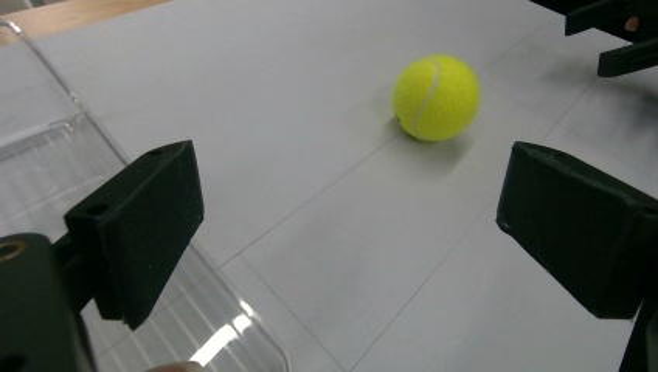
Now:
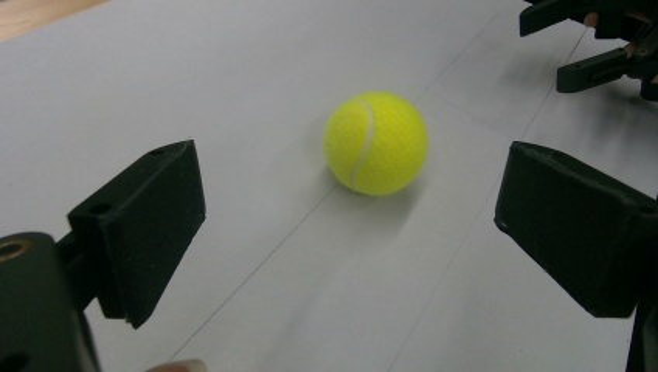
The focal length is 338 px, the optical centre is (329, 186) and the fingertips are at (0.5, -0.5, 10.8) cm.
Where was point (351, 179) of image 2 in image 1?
[415, 120]
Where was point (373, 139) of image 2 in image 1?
[438, 85]
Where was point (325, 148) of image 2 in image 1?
[395, 97]
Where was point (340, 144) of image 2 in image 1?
[410, 90]
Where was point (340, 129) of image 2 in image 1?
[411, 78]
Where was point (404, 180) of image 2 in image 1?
[459, 125]
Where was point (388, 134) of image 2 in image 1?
[451, 82]
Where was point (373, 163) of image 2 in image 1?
[436, 104]
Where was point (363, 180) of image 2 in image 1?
[426, 120]
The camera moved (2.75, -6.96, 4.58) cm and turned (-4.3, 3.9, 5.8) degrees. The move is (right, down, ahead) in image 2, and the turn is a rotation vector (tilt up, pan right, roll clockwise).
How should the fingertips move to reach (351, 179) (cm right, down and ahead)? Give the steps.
Same point in image 1: (415, 120)
Lens distortion: small
Without the rotation = (415, 120) rotated by (4.3, -3.9, -5.8) degrees = (384, 87)
Parallax in y = 87 − 179 = -92 px
Pixels from centre = 87 − 186 = -99 px
Depth = (focal length × move down − pixels from centre × move ahead) / parallax = (338 × (-6.96) − (-99) × 4.58) / (-92) = (-2352.48 − (-453.42)) / (-92) = -1899.06 / (-92) = 20.6 cm
Right of the camera = (x − centre x) × depth / focal length = (351 − 329) × 20.6 / 338 = 1.3 cm
Down from the camera = (y − centre y) × depth / focal length = (179 − 186) × 20.6 / 338 = -0.4 cm
Offset = (right, down, depth) − fingertips = (1.3, -0.4, 20.6) − (0.5, -0.5, 10.8) = (0.8, 0.1, 9.8) cm
Would closing now pinch that exact spot? no
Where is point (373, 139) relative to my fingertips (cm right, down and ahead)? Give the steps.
Same point in image 1: (438, 85)
Lens distortion: small
Without the rotation = (438, 85) rotated by (4.3, -3.9, -5.8) degrees = (404, 49)
Parallax in y = 49 − 139 = -90 px
Pixels from centre = 49 − 186 = -137 px
Depth = (focal length × move down − pixels from centre × move ahead) / parallax = (338 × (-6.96) − (-137) × 4.58) / (-90) = (-2352.48 − (-627.46)) / (-90) = -1725.02 / (-90) = 19.2 cm
Right of the camera = (x − centre x) × depth / focal length = (373 − 329) × 19.2 / 338 = 2.5 cm
Down from the camera = (y − centre y) × depth / focal length = (139 − 186) × 19.2 / 338 = -2.7 cm
Offset = (right, down, depth) − fingertips = (2.5, -2.7, 19.2) − (0.5, -0.5, 10.8) = (2.0, -2.2, 8.4) cm
Would closing now pinch that exact spot? no
